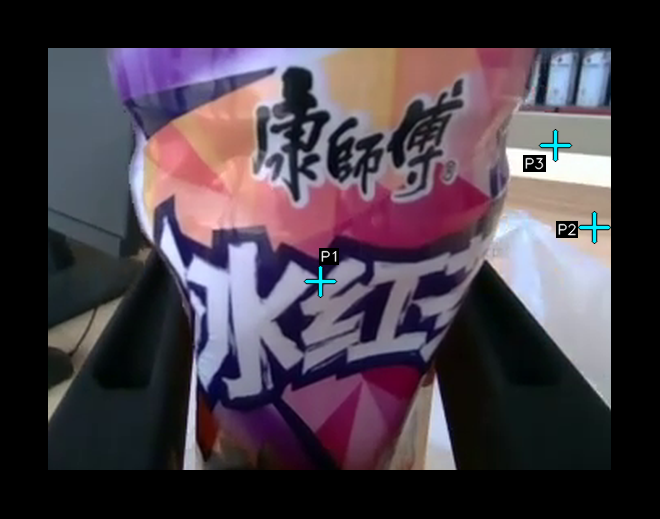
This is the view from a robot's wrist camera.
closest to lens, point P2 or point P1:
Point P1.
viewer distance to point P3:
356 mm.
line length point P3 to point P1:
330 mm.
